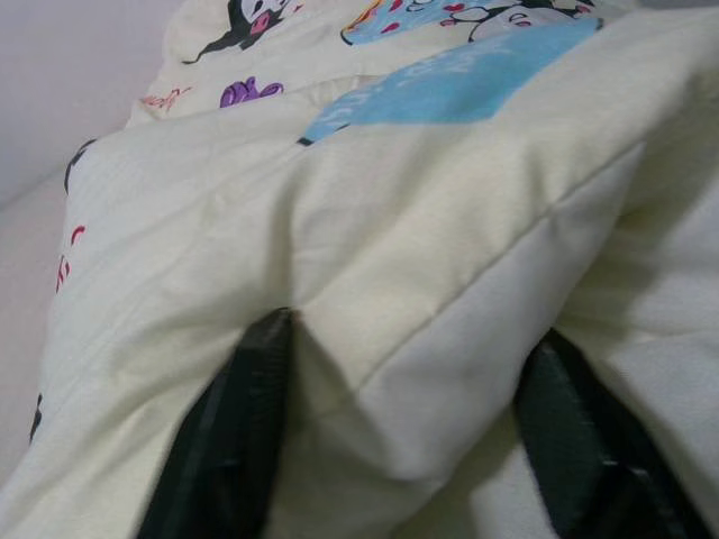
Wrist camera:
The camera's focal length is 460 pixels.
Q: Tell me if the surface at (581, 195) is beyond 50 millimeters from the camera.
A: Yes.
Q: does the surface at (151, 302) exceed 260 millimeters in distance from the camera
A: No.
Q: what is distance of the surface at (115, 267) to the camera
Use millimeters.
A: 176
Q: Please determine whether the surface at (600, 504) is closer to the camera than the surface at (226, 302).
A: Yes.
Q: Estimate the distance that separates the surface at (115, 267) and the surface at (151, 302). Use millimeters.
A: 73
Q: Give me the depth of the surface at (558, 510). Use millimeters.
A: 80
